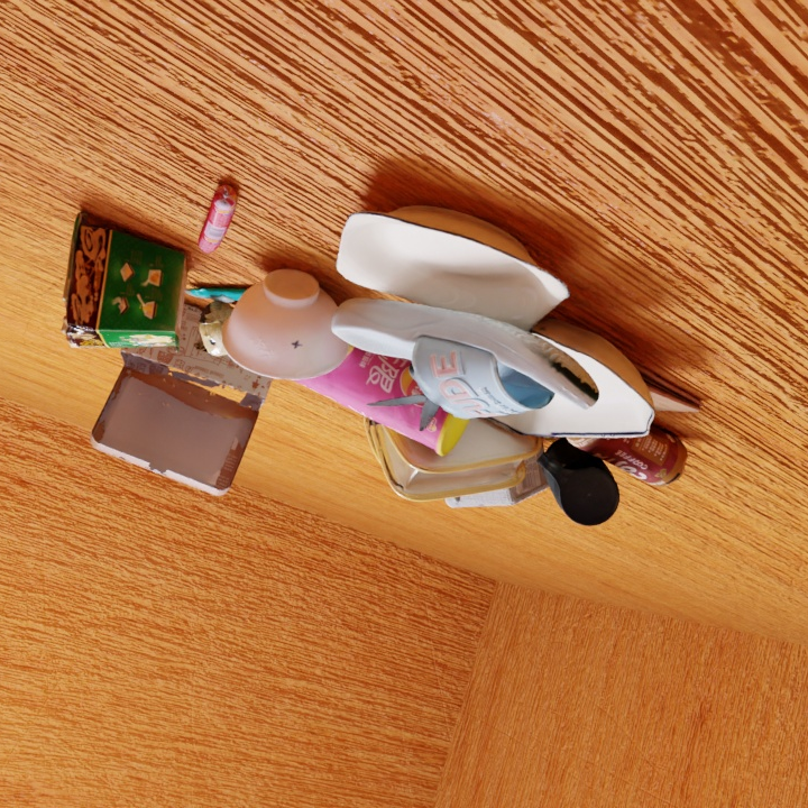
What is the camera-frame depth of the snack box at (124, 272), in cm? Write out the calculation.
Opposite edges: (84, 212), (84, 346)
Real span across the line of sight ≈ 13.1 cm
Span in the image = 346 − 212 = 134 px
Focal length ≈ 1030 px
Distance = focal length × real span ÷ span in the image = 1030 × 13.1 ÷ 134 = 100.7 cm
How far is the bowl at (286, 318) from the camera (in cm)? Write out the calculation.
Opposite edges: (224, 346), (352, 347)
Real span across the line of sight ≈ 11.6 cm
Span in the image = √((352 − 224)² + (347 − 346)²) = 128 px
Distance = focal length × real span ÷ span in the image = 1030 × 11.6 ÷ 128 = 93.3 cm
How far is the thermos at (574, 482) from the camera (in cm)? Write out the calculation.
Opposite edges: (559, 439), (603, 522)
Real span across the line of sight ≈ 10.3 cm
Span in the image = √((603 − 559)² + (522 − 439)²) = 94 px
Distance = focal length × real span ÷ span in the image = 1030 × 10.3 ÷ 94 = 112.9 cm
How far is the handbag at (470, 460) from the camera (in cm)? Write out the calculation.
Opposite edges: (372, 449), (542, 449)
Real span across the line of sight ≈ 17.8 cm
Span in the image = 542 − 372 = 170 px
Distance = focal length × real span ÷ span in the image = 1030 × 17.8 ÷ 170 = 107.8 cm
